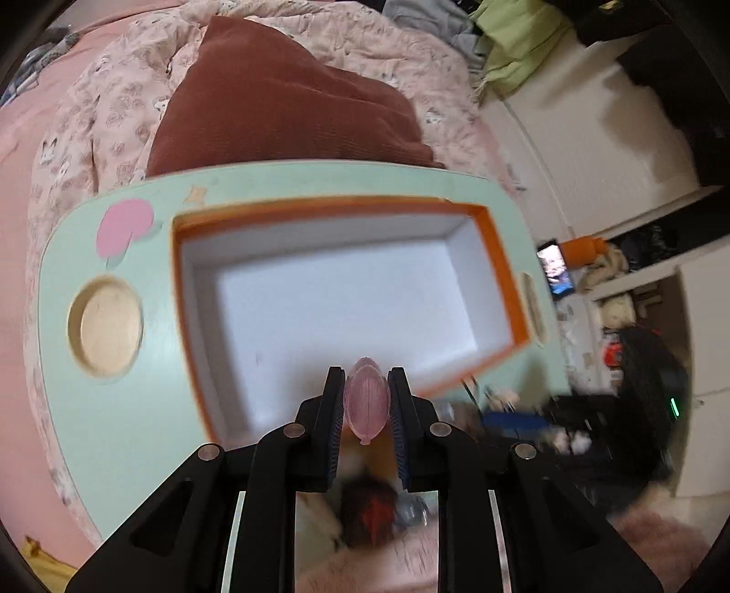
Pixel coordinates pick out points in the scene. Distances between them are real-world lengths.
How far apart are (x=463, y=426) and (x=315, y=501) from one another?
0.140 metres

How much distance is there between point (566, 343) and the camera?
24.64 inches

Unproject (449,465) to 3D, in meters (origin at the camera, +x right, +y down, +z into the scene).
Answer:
(0.023, 0.043, 0.064)

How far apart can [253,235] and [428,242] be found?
171 millimetres

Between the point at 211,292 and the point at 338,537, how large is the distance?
0.213m

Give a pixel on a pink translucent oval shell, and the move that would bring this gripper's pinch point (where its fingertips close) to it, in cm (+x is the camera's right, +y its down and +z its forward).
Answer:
(366, 403), offset (0.2, 1.2, 0.0)

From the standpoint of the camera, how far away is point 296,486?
6.6cm

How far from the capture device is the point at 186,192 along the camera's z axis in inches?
7.63

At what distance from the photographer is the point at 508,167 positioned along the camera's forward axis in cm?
71.6

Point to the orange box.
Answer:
(329,205)

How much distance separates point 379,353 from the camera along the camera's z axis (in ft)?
0.744

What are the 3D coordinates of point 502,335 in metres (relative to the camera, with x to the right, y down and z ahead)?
(0.126, 0.027, 0.230)

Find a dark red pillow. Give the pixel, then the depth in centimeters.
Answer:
[274,105], 20.4 centimeters

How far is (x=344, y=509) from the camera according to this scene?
0.550ft

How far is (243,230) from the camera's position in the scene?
0.525 ft

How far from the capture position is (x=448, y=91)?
577 millimetres

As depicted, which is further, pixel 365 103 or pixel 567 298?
pixel 567 298

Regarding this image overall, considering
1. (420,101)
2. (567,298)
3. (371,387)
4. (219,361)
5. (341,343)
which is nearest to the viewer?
(371,387)

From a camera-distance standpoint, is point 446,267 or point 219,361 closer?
point 219,361

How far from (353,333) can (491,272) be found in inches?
5.26
